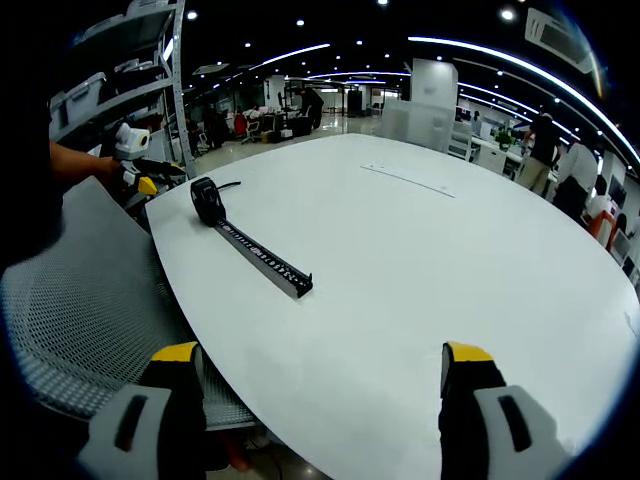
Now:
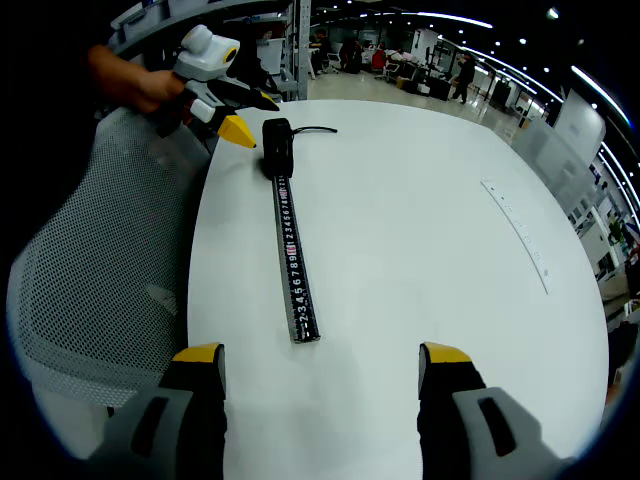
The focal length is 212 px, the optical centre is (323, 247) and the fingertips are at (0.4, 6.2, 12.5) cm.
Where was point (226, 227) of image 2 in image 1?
[194, 265]
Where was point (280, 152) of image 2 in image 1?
[214, 201]
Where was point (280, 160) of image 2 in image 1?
[214, 210]
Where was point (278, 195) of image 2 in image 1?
[225, 231]
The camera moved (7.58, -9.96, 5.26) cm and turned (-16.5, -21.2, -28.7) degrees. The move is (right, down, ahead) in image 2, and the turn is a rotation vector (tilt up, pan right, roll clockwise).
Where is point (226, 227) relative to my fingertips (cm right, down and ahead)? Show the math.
Same point in image 1: (194, 265)
Lens distortion: too large to triangulate
Depth: about 26.5 cm
Right of the camera: about -13.2 cm
Down from the camera: about -2.7 cm
Offset = (right, down, depth) - fingertips = (-13.2, -2.7, 26.5) - (0.4, 6.2, 12.5) = (-13.6, -8.9, 14.0) cm
Between the fingers? no
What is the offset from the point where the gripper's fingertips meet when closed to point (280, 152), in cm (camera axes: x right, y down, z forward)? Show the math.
Same point in image 1: (214, 201)
Lens distortion: too large to triangulate
Depth: about 28.7 cm
Right of the camera: about -6.4 cm
Down from the camera: about -14.1 cm
Offset = (right, down, depth) - fingertips = (-6.4, -14.1, 28.7) - (0.4, 6.2, 12.5) = (-6.8, -20.3, 16.2) cm
Between the fingers? no
